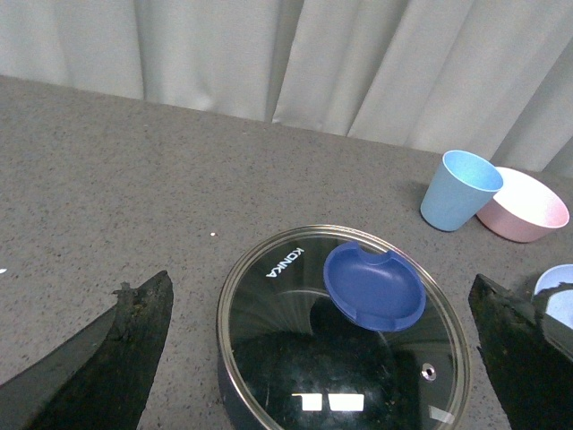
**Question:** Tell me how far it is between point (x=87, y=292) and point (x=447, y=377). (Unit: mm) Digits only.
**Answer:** 286

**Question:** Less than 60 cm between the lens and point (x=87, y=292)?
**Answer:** Yes.

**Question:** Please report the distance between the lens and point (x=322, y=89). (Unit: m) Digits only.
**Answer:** 0.522

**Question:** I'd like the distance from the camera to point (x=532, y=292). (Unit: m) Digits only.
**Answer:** 0.424

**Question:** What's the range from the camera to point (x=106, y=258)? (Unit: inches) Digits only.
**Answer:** 13.0

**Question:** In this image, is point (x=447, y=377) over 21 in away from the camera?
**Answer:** No.

